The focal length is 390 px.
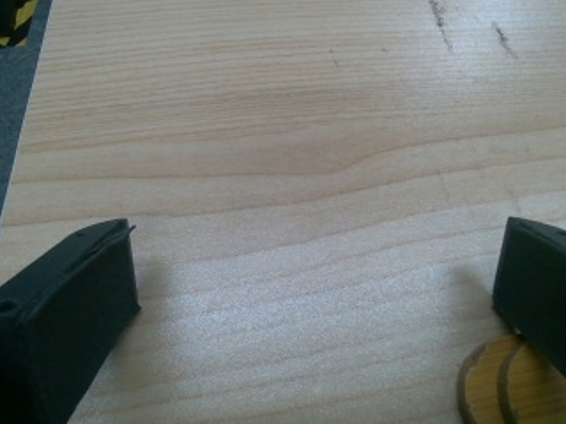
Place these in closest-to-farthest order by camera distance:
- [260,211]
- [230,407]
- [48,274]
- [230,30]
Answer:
[48,274], [230,407], [260,211], [230,30]

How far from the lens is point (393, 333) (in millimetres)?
94

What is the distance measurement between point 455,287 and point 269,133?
69 mm

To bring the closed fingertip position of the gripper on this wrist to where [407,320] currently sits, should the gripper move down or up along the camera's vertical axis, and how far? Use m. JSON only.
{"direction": "down", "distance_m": 0.020}

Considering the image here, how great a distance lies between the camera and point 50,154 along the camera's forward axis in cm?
11.7

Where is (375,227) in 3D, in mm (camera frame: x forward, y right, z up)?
(107, 26, -4)

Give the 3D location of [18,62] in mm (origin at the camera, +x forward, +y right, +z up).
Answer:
(1002, -707, 400)

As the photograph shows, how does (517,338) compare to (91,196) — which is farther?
(91,196)

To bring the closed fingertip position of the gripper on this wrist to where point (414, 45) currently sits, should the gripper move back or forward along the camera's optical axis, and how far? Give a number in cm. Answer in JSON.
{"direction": "forward", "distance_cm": 2.6}

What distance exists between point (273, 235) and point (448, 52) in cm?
9.5

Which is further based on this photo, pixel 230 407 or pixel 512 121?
pixel 512 121

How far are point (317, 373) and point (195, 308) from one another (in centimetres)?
3.4

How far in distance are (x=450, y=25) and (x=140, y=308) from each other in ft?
0.477

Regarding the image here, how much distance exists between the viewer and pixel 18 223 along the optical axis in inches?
4.18

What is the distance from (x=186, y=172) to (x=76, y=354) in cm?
6.2

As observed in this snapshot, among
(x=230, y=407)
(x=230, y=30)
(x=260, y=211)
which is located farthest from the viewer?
(x=230, y=30)

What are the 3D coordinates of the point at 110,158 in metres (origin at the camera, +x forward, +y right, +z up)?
(0.117, -0.053, 0.017)

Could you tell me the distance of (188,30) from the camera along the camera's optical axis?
14.3 centimetres

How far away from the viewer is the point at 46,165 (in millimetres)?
115

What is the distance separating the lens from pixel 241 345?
92 millimetres

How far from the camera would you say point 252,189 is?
0.112 meters

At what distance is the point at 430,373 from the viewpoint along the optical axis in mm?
90

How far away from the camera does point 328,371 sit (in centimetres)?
9.0

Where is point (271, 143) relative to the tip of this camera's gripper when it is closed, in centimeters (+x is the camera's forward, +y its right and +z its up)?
(0.6, -1.1, 2.9)

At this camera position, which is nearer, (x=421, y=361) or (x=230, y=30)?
(x=421, y=361)

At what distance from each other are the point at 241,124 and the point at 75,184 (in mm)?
53

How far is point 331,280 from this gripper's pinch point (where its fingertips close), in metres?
0.018
